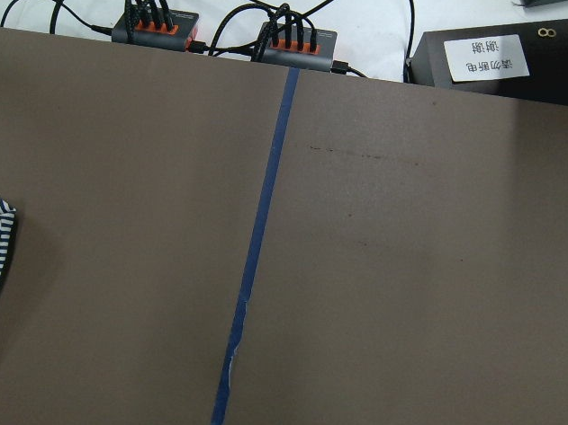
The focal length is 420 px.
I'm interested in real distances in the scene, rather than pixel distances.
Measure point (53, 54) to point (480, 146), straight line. 0.421m
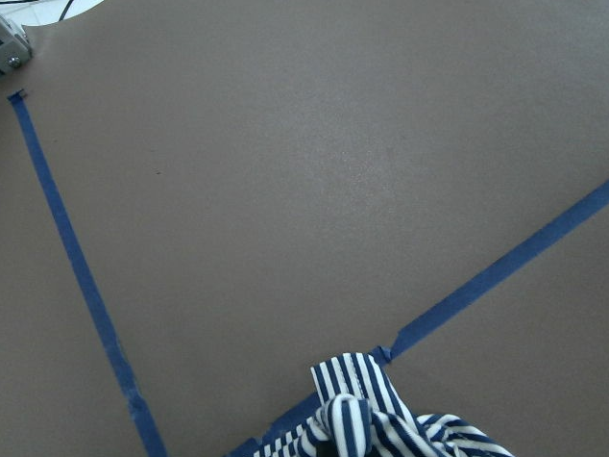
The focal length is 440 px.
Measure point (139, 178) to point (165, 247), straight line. 0.062m
